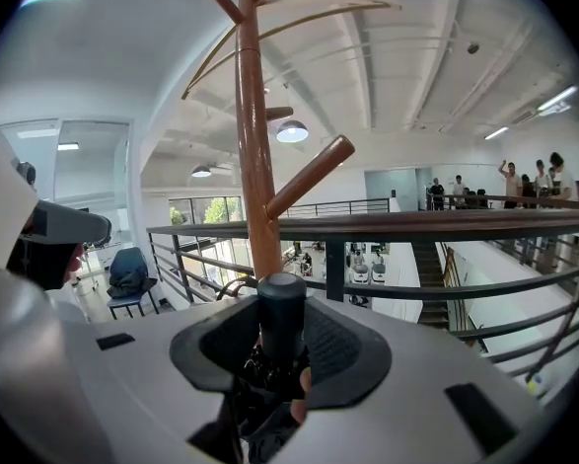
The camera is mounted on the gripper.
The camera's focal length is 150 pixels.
Estimate how far from the lens the surface at <288, 136> is. [centimeters] Number only.

231

Report the depth value at the pole at pixel <255, 169>. [centimeters] Number only.

13

Could you estimate how far the surface at <303, 101> is from the camera (centimeters)? Number only.

306

I want to know how far the surface at <310, 337> is from the camera. [centimeters] Number only.

10

Depth estimate for the surface at <407, 164>, please. [centimeters] Number only.

446

Find the distance between the surface at <209, 214> and the camera. [centimeters] Number only.

611

Give me the range from the camera to the surface at <342, 206>. [centimeters] Number only.

598

Range to the surface at <370, 175> (centimeters)? Number only.

534

